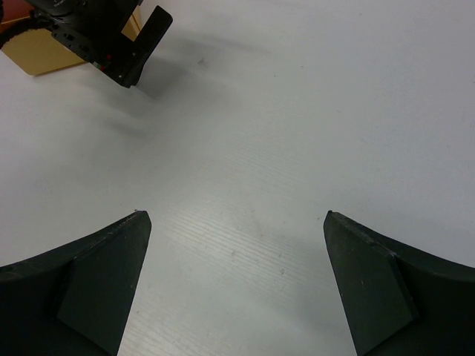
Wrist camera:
the box at x=41, y=55 horizontal side vs hand - left
tool tip to the box at x=41, y=55 along axis - 32.5cm
